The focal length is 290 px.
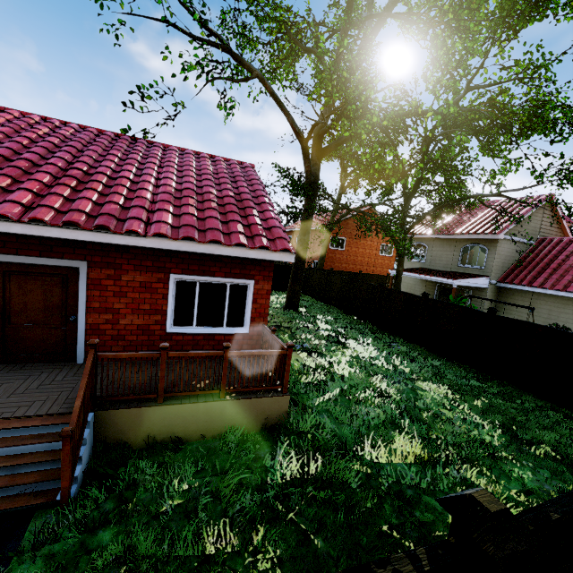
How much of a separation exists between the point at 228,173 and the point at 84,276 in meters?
5.85

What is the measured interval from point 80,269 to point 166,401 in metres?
3.33

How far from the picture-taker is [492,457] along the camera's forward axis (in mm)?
5949

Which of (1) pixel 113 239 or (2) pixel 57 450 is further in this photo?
(1) pixel 113 239

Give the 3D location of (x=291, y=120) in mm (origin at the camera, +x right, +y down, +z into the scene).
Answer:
(266, -8967, 15469)

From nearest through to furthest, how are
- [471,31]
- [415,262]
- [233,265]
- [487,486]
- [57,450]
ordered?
1. [57,450]
2. [487,486]
3. [233,265]
4. [471,31]
5. [415,262]

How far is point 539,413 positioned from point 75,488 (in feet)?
35.3

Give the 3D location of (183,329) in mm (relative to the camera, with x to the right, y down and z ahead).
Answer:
(-2507, 1053, 6945)

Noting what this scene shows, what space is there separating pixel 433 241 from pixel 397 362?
15.9 m

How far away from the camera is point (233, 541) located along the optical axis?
3607mm

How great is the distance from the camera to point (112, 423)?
4.86 meters

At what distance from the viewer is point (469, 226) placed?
2105 centimetres

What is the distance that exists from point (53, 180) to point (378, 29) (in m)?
17.1

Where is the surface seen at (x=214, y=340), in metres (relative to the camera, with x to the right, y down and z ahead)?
(-1.83, 1.38, 7.29)

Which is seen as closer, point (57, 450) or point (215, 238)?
point (57, 450)

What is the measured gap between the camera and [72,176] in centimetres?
655

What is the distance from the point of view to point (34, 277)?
5.82m

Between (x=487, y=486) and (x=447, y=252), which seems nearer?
(x=487, y=486)

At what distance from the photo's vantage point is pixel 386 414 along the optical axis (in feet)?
23.3

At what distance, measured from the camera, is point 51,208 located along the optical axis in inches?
215

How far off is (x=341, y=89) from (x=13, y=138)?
34.3ft

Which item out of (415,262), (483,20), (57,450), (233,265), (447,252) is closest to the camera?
(57,450)

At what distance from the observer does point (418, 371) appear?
33.5 ft
